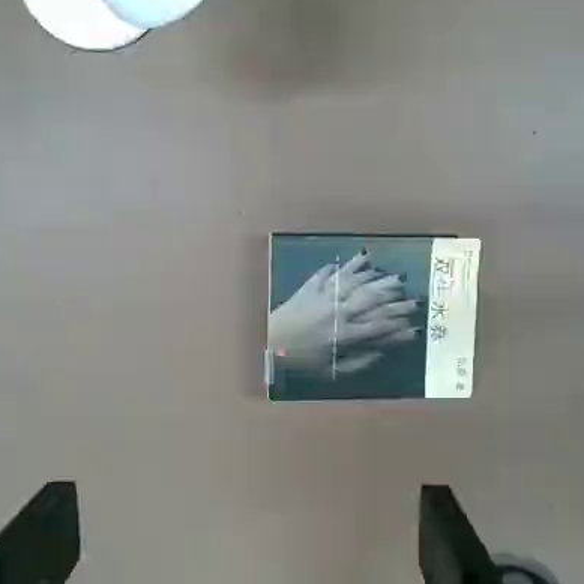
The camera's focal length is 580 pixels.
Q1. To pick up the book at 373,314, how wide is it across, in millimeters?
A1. ~209 mm

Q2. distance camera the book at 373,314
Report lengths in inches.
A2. ~22.8 in

